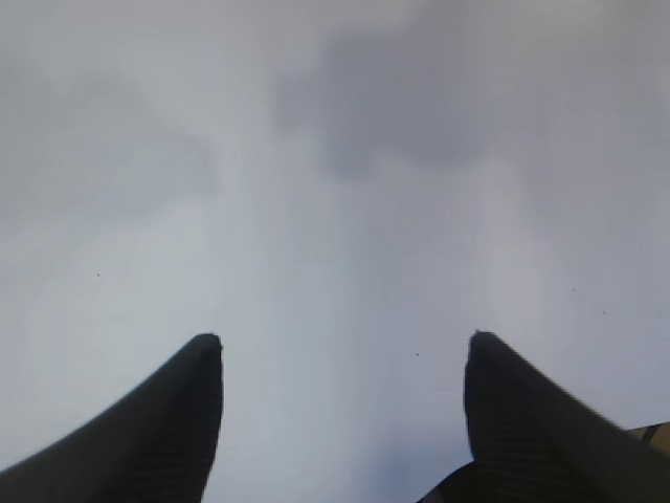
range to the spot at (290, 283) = 25.7 centimetres
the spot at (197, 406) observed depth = 10.0 centimetres
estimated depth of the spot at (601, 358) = 28.3 centimetres
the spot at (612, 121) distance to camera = 26.9 centimetres
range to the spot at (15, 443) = 24.9 centimetres
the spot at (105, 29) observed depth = 23.3 centimetres
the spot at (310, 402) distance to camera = 26.5 centimetres
